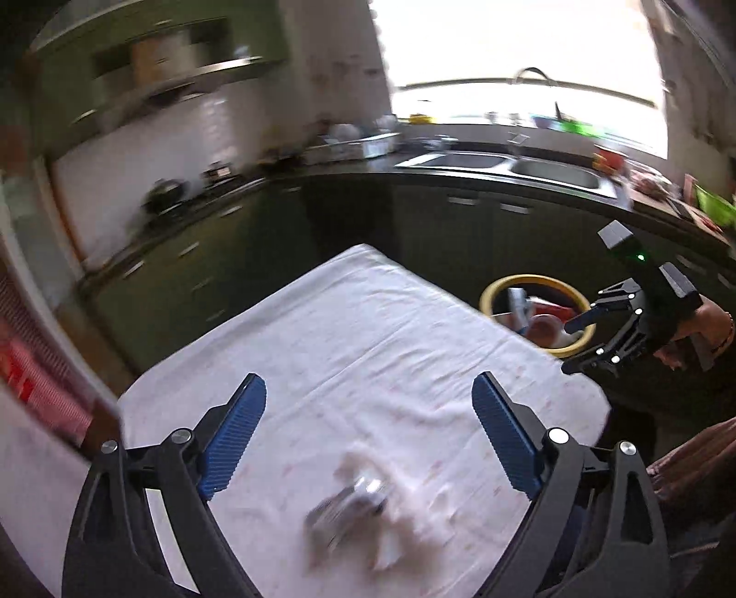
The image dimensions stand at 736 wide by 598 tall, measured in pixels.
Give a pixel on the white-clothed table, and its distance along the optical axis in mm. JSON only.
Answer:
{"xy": [368, 331], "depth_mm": 445}

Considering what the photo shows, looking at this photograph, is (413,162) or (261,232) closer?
(413,162)

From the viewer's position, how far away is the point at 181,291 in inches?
50.98

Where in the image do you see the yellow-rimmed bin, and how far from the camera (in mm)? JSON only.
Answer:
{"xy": [492, 295], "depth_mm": 531}

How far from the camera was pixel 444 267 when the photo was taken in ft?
3.480

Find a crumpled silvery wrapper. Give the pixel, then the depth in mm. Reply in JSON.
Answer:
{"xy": [350, 502], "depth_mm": 212}

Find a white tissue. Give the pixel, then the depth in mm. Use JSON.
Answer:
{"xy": [405, 529], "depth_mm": 192}

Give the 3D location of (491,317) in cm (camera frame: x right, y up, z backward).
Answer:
(23.4, -2.5, -48.9)

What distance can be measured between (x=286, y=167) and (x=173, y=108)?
3.180 feet

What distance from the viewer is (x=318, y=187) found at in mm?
1265

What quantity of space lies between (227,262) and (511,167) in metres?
1.461

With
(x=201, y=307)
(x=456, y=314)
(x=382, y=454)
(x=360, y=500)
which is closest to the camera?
(x=360, y=500)

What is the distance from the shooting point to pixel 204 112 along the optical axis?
4.550ft

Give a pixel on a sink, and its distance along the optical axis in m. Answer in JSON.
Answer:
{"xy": [548, 173], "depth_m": 0.856}

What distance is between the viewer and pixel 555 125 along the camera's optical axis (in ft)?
2.709

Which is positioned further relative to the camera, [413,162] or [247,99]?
[247,99]

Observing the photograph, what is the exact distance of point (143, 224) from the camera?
136.0 cm

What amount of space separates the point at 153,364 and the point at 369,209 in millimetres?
1424

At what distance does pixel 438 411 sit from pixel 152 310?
149.5 cm

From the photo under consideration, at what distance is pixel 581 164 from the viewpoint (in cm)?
83.7

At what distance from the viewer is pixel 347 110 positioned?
4.762 ft

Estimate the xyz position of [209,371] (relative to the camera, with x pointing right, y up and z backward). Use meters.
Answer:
(-0.267, -0.116, -0.429)
